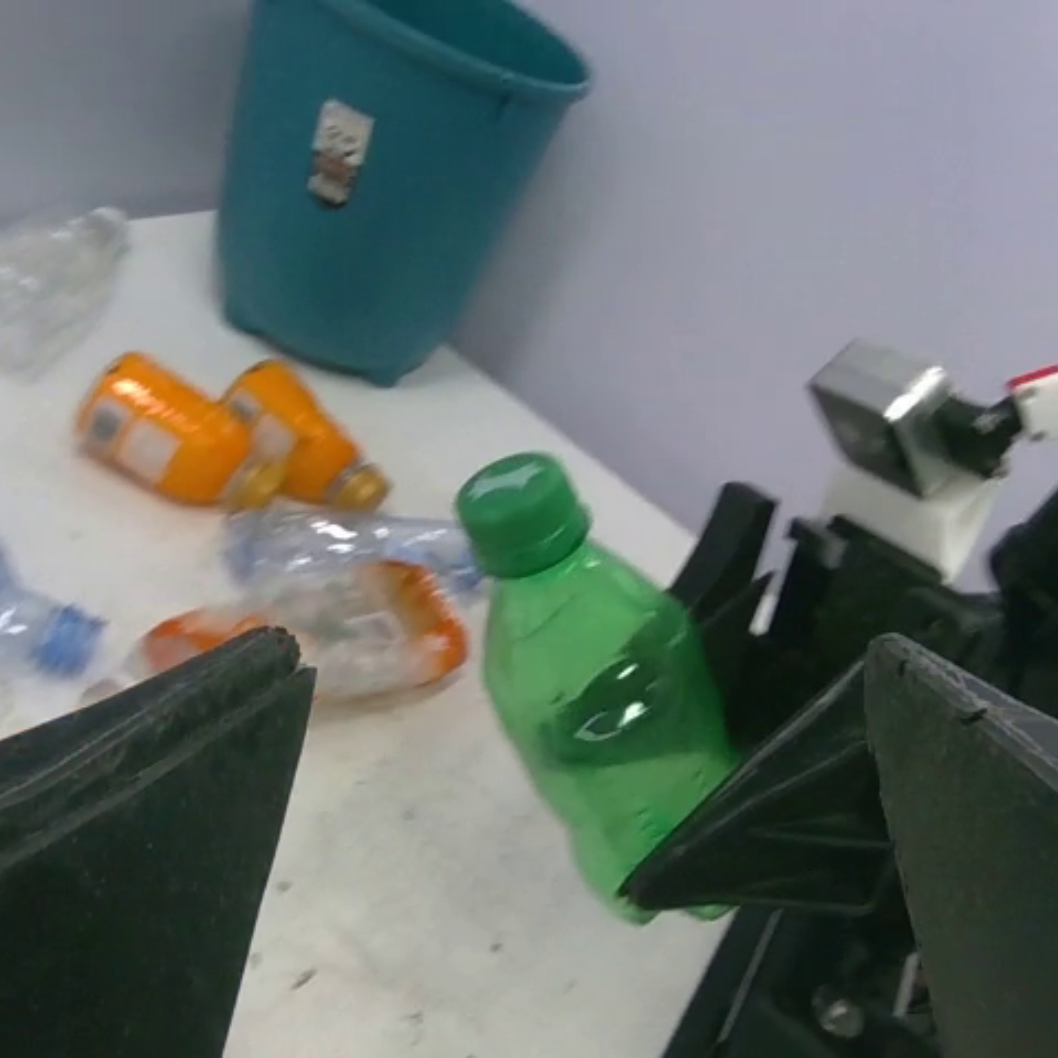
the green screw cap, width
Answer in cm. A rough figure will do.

3 cm

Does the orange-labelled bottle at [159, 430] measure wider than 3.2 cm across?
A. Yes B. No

A.

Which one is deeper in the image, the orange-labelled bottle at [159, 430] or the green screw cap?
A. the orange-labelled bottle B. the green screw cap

A.

